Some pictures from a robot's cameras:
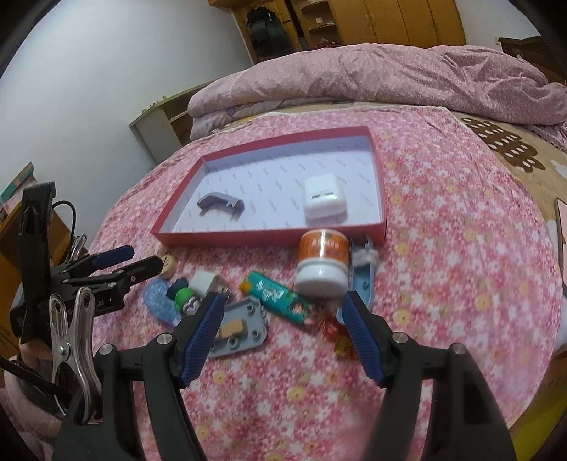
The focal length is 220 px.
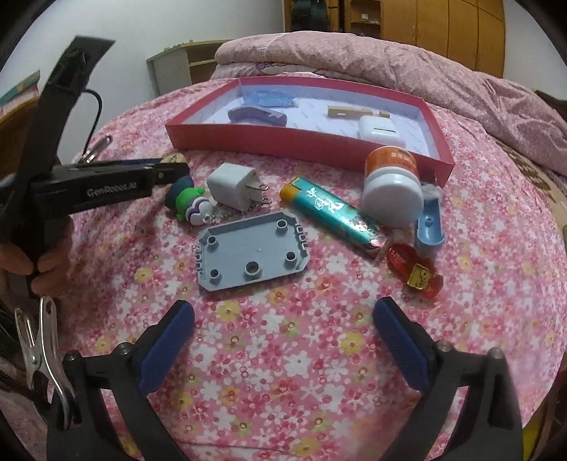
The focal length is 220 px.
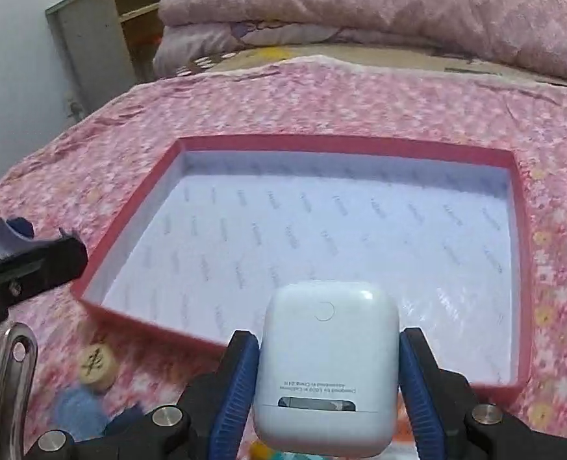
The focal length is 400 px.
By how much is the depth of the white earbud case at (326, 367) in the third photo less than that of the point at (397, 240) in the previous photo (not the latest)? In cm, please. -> 2.4 centimeters.
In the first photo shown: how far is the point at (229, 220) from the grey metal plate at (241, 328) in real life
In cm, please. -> 14.1 centimeters.
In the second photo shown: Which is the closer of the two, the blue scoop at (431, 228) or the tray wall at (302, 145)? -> The blue scoop.
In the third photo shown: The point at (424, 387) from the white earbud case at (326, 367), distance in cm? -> 3.1 centimeters.
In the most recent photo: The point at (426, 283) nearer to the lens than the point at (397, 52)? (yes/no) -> Yes.
